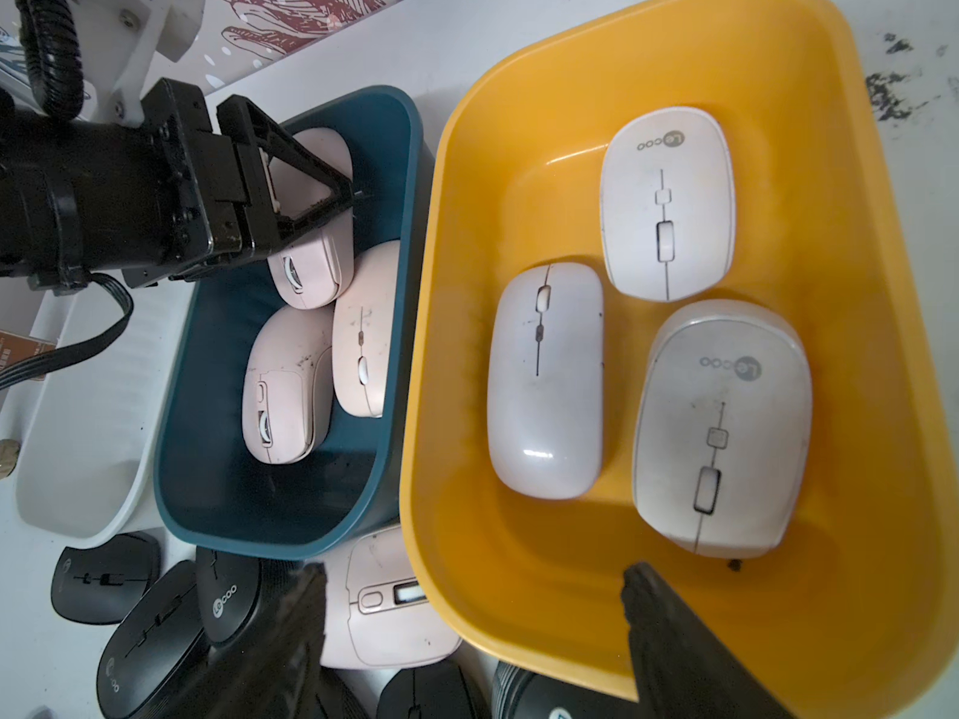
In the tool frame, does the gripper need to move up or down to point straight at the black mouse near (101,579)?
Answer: For pointing at the black mouse near (101,579), the required vertical shift in the gripper's frame is down.
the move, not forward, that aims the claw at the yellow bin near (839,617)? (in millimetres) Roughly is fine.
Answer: Pointing the fingers straight at the yellow bin near (839,617) calls for a shift of 109 mm right and 34 mm down.
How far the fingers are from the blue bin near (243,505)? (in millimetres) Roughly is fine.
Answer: The blue bin near (243,505) sits 224 mm from the gripper's fingertips.
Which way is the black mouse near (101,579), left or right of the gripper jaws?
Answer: Measured against the claw, the black mouse near (101,579) lies left.
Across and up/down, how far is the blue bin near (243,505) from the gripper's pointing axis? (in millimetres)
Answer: The alignment correction needed for the blue bin near (243,505) in the end effector's frame is 149 mm left and 109 mm down.
